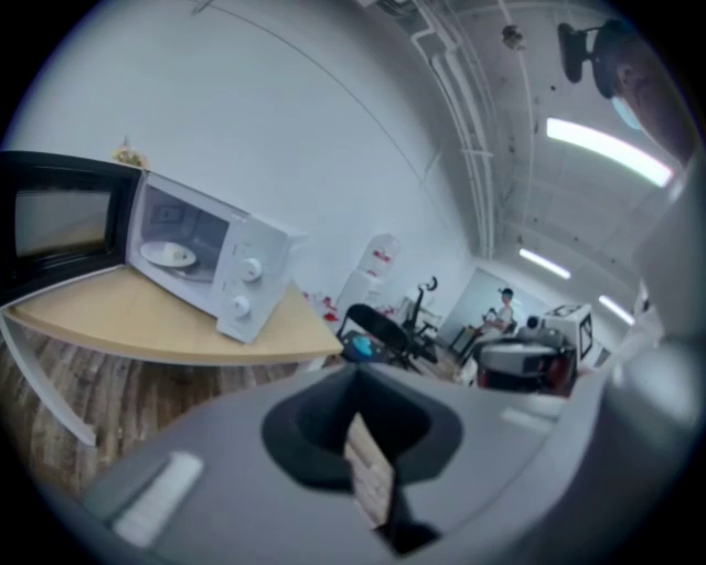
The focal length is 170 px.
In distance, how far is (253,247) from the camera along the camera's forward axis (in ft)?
0.799

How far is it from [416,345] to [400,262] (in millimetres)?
1080

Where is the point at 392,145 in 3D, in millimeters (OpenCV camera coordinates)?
(365, -1343, 1336)

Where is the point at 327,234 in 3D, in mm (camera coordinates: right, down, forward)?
(-238, -410, 1385)

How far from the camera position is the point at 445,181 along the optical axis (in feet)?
6.699

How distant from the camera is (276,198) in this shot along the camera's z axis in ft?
3.322

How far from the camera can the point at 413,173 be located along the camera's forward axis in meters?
1.647

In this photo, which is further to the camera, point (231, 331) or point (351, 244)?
point (351, 244)

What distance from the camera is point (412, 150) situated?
4.898 feet

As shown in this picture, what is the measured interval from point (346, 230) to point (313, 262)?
42.2 centimetres

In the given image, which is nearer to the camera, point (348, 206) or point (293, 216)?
point (293, 216)

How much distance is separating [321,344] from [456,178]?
3.055 metres

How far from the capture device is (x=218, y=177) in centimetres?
73.2

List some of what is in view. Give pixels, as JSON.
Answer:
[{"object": "plate", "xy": [170, 255]}]

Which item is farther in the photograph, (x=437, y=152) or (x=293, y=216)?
(x=437, y=152)

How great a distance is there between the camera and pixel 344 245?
1545mm

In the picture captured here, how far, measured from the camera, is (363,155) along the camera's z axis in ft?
4.063

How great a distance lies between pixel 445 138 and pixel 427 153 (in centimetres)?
51.6
